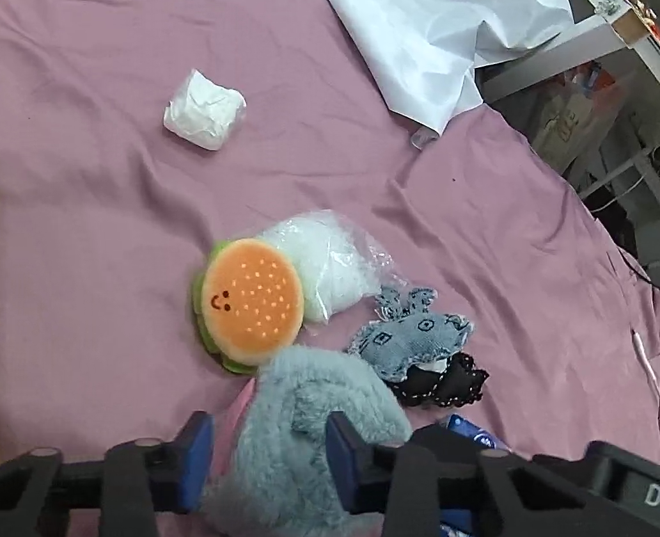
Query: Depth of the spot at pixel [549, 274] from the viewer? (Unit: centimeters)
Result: 41.4 cm
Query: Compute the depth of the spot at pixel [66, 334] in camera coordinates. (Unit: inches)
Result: 7.3 in
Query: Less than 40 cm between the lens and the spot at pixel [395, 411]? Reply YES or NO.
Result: YES
